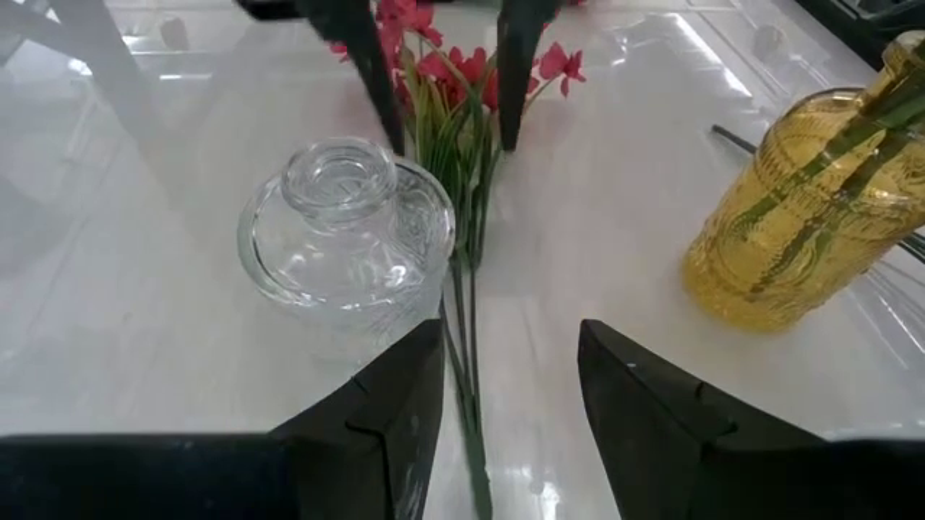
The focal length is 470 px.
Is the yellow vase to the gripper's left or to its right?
right

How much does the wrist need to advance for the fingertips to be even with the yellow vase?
77 mm

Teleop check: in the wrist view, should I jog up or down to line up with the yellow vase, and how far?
up: 16 mm

